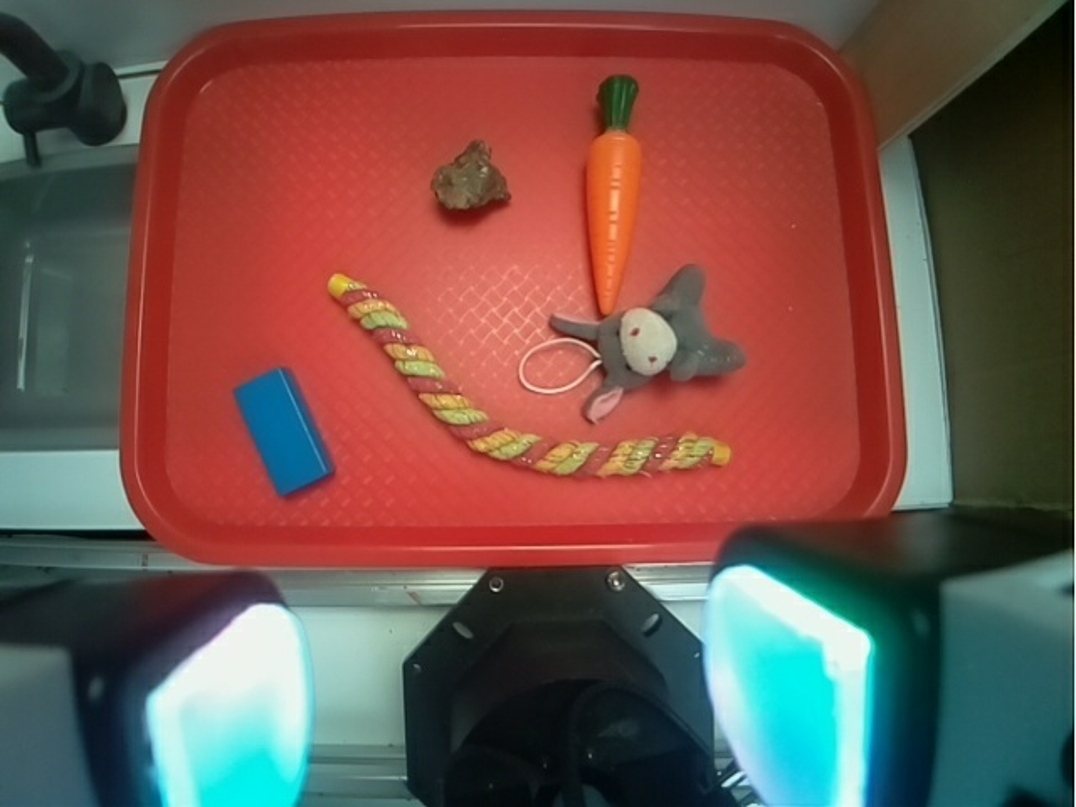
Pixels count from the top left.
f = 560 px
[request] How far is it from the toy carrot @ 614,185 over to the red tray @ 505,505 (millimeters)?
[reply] 173
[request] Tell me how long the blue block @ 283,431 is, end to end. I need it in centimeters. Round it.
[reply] 6
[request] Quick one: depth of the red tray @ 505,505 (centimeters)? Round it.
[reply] 29
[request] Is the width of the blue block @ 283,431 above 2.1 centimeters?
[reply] Yes
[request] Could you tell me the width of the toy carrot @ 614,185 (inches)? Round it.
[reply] 1
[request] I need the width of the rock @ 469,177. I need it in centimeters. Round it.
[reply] 3
